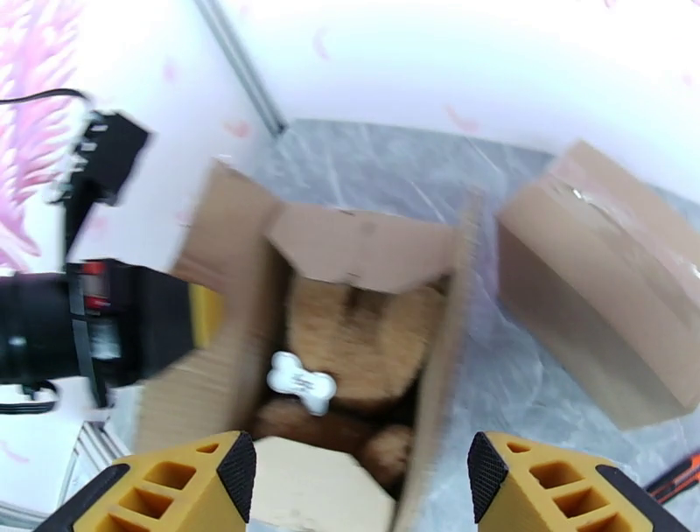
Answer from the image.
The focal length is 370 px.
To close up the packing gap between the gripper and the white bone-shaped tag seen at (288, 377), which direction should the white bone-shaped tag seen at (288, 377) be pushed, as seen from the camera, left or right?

right

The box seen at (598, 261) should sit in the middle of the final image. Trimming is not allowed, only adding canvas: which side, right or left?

right

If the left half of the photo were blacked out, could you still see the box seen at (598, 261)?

yes

